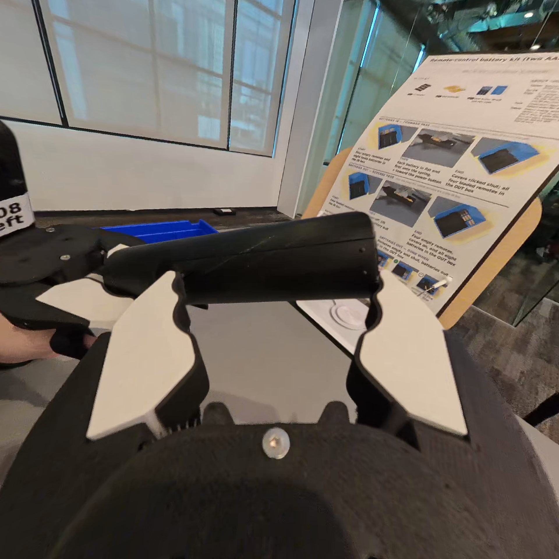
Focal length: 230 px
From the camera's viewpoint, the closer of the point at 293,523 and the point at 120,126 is the point at 293,523.
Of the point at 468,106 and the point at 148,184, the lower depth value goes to the point at 468,106.
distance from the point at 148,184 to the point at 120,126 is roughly 0.55 metres
